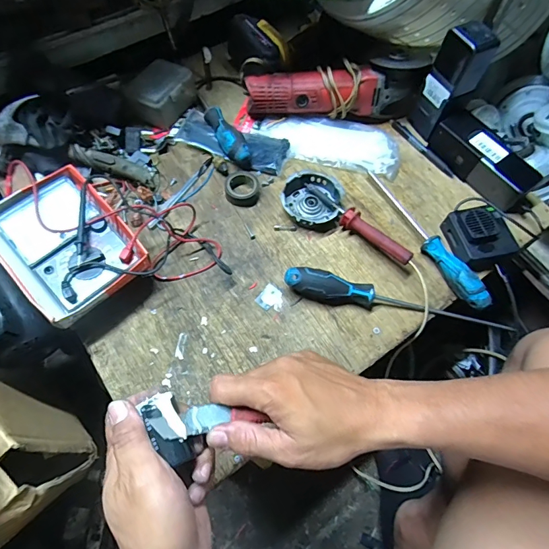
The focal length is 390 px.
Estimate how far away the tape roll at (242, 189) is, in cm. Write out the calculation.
Opposite edges: (242, 170), (242, 207)
Actual size parallel to the image plane ≈ 5.3 cm
Size in pixels = 207 - 170 = 37 px
Distance = focal length · actual size / size in pixels = 390 · 5.3 / 37 = 55.9 cm
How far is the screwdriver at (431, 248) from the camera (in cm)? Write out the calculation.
Opposite edges: (367, 174), (491, 298)
Actual size parallel to the image plane ≈ 24.3 cm
Size in pixels = √((491 - 367)² + (298 - 174)²) = 175 px
Distance = focal length · actual size / size in pixels = 390 · 24.3 / 175 = 54.2 cm
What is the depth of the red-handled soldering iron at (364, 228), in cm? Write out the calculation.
Opposite edges: (306, 187), (412, 258)
Actual size parallel to the image plane ≈ 17.7 cm
Size in pixels = √((412 - 306)² + (258 - 187)²) = 128 px
Distance = focal length · actual size / size in pixels = 390 · 17.7 / 128 = 53.9 cm
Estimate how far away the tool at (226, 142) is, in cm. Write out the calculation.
Opposite edges: (209, 108), (250, 169)
Actual size parallel to the image plane ≈ 11.1 cm
Size in pixels = √((250 - 209)² + (169 - 108)²) = 73 px
Distance = focal length · actual size / size in pixels = 390 · 11.1 / 73 = 59.3 cm
